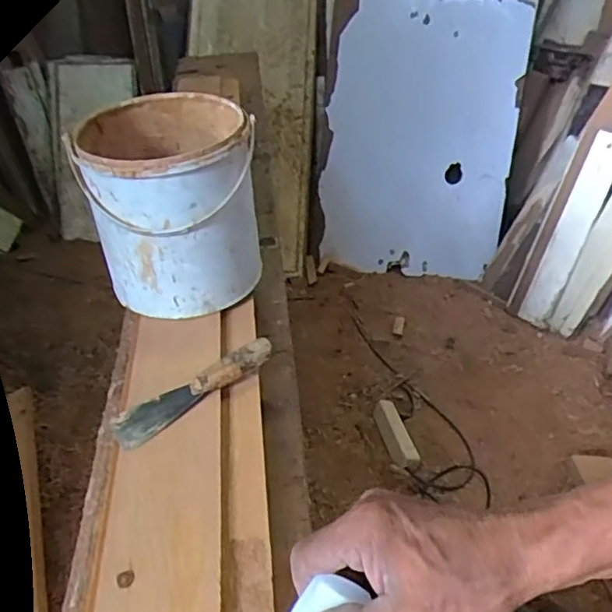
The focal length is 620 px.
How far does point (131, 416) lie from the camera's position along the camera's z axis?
57.3cm

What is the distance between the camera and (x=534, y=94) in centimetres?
231.0

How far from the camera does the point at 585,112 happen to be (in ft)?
6.705

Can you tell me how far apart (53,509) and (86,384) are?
0.494 metres

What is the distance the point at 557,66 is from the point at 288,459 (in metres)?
2.362

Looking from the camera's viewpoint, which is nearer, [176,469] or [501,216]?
[176,469]

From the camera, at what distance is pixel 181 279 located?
0.650m

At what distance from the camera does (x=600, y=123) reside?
5.961 ft

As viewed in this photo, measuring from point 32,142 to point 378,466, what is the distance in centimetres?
159.0

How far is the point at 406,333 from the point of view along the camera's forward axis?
1.895m

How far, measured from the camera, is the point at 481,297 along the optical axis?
6.943ft

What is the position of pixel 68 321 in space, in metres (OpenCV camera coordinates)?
(-0.630, 0.040, 1.648)

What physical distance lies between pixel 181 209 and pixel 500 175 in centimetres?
186.5

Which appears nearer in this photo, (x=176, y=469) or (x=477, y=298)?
(x=176, y=469)

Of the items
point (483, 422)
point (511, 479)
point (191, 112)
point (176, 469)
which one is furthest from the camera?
point (483, 422)

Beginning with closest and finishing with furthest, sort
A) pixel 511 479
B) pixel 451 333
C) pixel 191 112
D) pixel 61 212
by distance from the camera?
pixel 191 112 < pixel 511 479 < pixel 451 333 < pixel 61 212

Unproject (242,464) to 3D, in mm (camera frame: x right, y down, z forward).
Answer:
(-57, 143, 559)

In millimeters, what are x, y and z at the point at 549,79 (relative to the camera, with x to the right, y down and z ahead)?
(950, -883, 2423)

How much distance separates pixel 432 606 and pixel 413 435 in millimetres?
1290

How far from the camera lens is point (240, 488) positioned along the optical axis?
534 millimetres

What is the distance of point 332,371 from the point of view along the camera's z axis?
176.2 cm

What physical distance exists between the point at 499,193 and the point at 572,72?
2.120 ft

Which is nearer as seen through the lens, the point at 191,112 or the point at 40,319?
the point at 191,112
